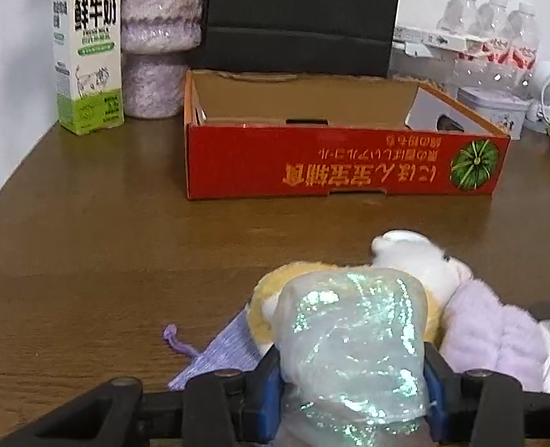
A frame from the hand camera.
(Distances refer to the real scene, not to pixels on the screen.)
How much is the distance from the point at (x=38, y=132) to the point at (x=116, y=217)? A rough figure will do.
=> 454 millimetres
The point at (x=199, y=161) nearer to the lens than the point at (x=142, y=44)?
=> Yes
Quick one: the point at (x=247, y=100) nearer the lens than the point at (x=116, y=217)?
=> No
